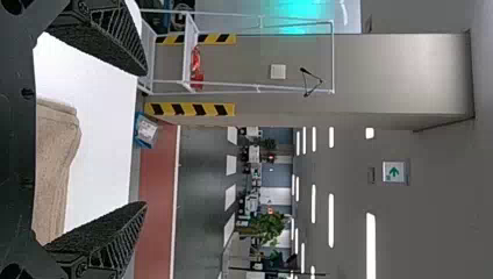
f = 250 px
breadth of the sign at (x=394, y=167)	0.26 metres
lens-to-sign at (x=394, y=167) distance	2.84 metres
